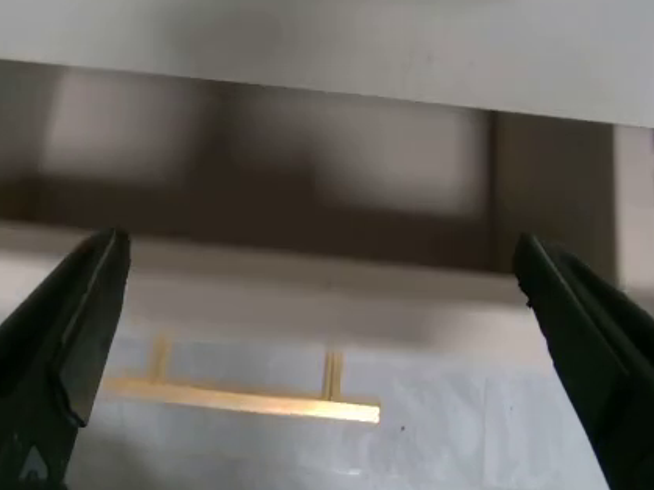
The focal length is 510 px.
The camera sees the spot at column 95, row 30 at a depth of 16.4 cm.
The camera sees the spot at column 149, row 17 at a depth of 15.8 cm.
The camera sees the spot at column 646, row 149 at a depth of 25.9 cm.
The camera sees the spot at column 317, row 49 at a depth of 17.4 cm.
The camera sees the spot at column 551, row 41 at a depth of 16.8 cm.
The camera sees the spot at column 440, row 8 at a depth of 15.3 cm.
